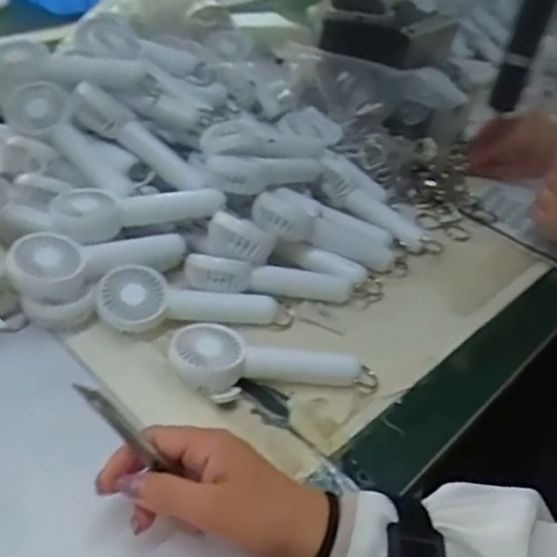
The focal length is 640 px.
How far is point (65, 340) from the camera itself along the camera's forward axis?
51.5 centimetres

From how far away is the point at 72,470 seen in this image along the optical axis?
0.425 metres

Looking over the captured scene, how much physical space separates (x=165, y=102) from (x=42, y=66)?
0.116m

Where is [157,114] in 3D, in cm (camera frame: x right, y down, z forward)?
(-11.8, -16.0, 61.8)

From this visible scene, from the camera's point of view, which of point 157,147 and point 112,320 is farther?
point 157,147

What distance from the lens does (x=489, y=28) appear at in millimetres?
1127

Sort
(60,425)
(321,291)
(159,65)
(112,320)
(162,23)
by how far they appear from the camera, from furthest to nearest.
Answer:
(162,23)
(159,65)
(321,291)
(112,320)
(60,425)

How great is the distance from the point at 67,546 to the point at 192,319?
0.653ft

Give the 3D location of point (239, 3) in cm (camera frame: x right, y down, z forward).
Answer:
(-9.9, -69.2, 160.1)

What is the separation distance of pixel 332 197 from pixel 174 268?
0.201 metres

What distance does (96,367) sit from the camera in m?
0.495

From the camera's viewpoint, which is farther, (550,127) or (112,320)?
(550,127)

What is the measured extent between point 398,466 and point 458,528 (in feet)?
0.331

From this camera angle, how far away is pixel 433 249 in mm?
662

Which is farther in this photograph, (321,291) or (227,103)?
(227,103)

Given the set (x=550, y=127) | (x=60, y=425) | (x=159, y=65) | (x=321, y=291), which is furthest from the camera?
(x=550, y=127)

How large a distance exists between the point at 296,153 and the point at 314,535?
1.353 feet

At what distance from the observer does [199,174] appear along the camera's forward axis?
60.1 centimetres

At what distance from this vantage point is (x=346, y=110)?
0.783m

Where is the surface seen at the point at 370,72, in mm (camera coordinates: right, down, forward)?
(109, -245, 759)

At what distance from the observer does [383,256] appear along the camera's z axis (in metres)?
0.630

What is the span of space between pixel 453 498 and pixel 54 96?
1.598 ft

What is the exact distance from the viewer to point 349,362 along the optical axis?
511mm
